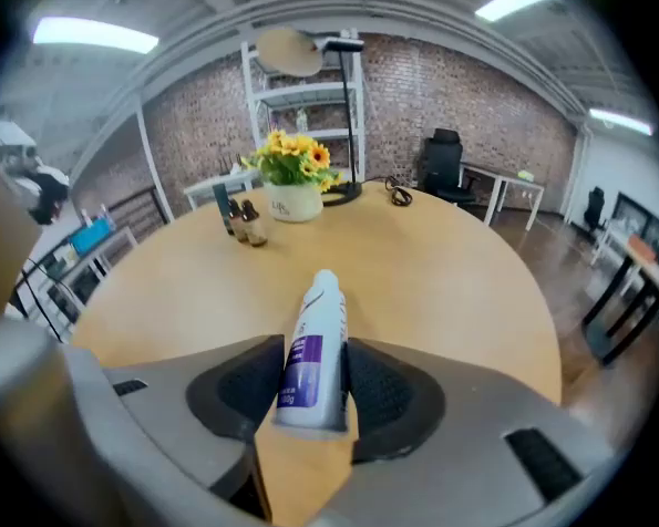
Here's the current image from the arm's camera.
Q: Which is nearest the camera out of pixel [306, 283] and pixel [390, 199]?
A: pixel [306, 283]
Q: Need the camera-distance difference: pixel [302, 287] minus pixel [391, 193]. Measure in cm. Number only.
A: -28.0
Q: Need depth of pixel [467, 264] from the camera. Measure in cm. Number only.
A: 20.9
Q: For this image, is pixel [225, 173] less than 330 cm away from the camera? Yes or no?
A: yes
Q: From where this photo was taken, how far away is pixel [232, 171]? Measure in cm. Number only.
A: 144.9
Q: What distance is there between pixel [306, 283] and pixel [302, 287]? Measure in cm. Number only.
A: 0.7
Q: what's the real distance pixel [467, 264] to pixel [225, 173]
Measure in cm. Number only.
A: 226.8
